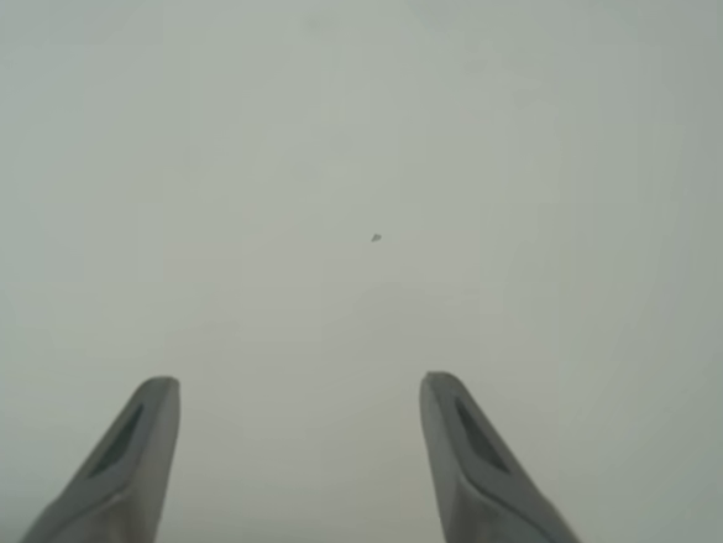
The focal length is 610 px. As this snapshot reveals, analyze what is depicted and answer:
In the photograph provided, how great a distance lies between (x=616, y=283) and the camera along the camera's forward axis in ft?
1.67

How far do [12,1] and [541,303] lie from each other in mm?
427

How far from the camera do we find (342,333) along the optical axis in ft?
1.58

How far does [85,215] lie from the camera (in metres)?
0.43

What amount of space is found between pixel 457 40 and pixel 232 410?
1.040 ft

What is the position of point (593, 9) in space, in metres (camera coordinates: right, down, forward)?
(0.157, -0.175, 0.456)

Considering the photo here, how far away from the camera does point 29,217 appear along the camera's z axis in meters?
0.43

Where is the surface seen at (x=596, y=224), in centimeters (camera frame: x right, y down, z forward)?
(18.0, -3.4, 49.4)

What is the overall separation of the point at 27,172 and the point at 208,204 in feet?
0.41

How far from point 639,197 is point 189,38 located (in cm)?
34.6

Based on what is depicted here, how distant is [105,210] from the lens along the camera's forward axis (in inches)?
17.15

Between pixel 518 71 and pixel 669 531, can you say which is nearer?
pixel 518 71

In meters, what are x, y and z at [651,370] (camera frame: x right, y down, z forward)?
(0.250, 0.086, 0.532)

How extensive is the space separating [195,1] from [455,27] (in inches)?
6.74

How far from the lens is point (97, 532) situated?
2.79 inches

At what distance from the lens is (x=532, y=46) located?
455 mm

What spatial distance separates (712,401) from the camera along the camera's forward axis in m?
0.55

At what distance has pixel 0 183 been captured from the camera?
42.1 cm

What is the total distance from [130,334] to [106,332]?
18 mm

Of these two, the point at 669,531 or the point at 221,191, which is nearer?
the point at 221,191
